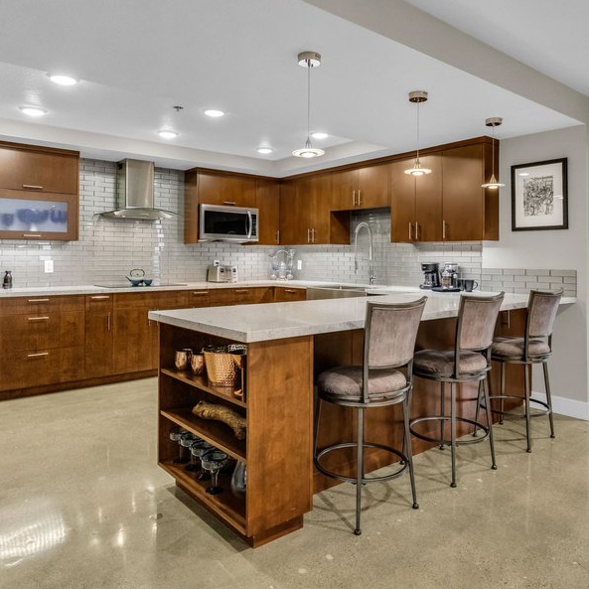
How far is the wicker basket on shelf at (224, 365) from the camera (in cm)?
232.6
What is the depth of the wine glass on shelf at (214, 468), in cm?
239.8
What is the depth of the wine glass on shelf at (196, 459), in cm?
249.0
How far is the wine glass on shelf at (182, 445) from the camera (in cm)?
271.7
